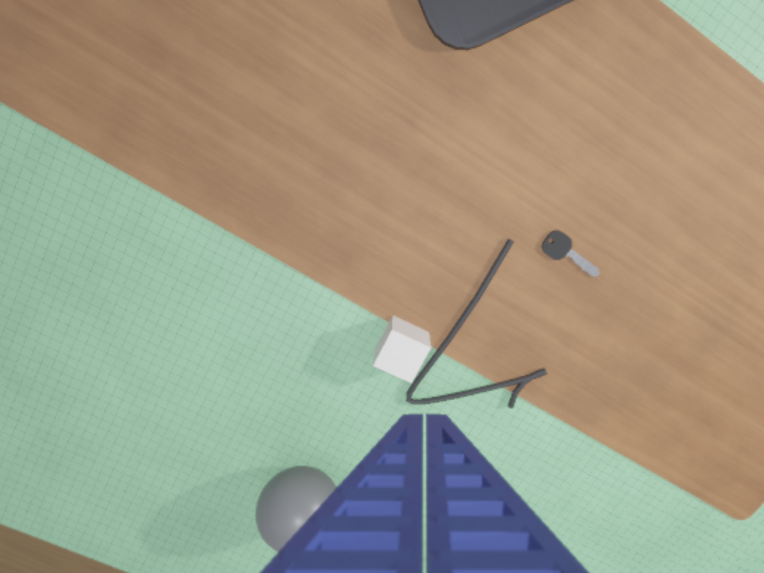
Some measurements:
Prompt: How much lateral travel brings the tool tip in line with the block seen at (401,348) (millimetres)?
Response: Left 16 millimetres

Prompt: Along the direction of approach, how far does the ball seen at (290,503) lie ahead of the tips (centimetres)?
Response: 21.5 centimetres

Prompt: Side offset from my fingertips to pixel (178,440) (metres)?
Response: Left 0.202 metres

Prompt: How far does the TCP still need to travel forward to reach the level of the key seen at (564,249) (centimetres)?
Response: 28.1 centimetres

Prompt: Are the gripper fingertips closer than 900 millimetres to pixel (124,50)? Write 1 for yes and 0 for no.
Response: 1

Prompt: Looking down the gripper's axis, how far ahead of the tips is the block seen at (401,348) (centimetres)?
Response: 24.6 centimetres

